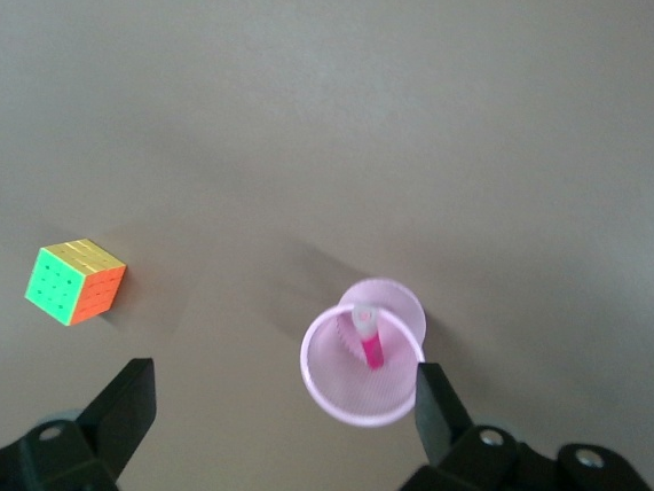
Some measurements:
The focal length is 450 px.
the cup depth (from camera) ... 15 inches
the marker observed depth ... 13 inches
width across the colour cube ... 3 inches
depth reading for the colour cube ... 17 inches
